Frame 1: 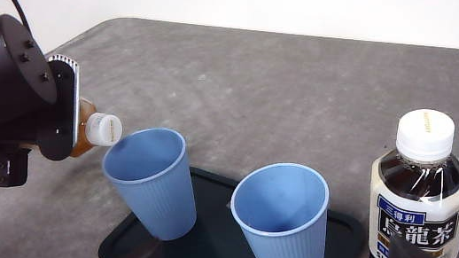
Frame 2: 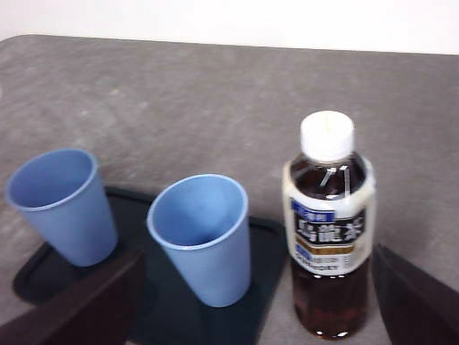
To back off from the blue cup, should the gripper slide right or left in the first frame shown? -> right
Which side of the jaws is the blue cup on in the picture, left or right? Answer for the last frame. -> left
